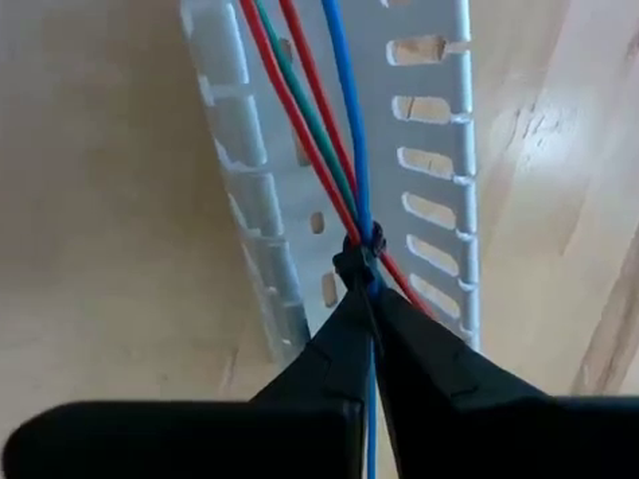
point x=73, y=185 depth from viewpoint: 0.110 m.
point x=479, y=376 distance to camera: 0.063 m.
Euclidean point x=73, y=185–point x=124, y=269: 0.026 m.
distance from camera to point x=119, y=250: 0.120 m.
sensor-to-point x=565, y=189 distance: 0.176 m.
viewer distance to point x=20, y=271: 0.113 m.
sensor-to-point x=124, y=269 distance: 0.123 m.
